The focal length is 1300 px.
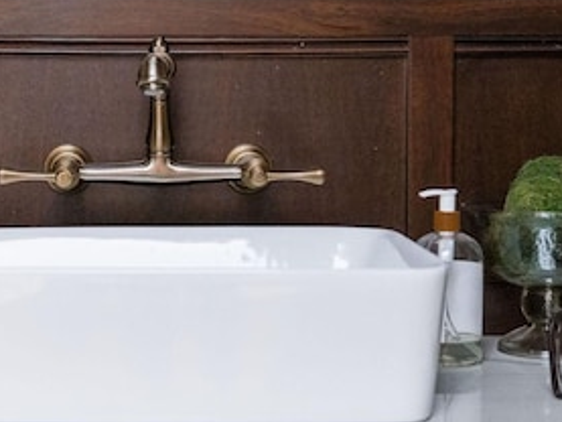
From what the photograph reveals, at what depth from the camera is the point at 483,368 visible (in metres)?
1.35

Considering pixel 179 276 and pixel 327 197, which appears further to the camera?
pixel 327 197

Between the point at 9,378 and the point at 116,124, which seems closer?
the point at 9,378

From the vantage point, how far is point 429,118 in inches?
59.0

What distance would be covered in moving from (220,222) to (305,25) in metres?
0.24

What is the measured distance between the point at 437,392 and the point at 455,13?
0.47m

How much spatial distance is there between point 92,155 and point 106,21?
0.50 feet

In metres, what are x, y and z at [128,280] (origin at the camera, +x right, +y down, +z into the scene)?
(-0.12, 0.06, 1.05)

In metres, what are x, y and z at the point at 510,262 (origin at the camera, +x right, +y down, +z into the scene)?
(0.24, 0.05, 1.39)

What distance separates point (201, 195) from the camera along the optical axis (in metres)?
1.49

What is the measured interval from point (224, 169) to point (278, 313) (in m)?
0.40

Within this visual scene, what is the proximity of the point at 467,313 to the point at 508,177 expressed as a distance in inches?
9.1

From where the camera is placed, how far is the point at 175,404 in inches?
42.1

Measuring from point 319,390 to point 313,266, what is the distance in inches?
13.9

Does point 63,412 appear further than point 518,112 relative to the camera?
No

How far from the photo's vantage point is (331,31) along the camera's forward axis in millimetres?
1479

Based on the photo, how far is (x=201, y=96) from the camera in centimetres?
148

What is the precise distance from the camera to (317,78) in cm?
149

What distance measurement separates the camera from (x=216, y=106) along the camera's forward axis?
1.48m

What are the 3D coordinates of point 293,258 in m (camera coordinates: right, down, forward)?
(0.01, 0.05, 1.42)

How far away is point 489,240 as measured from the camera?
141 centimetres
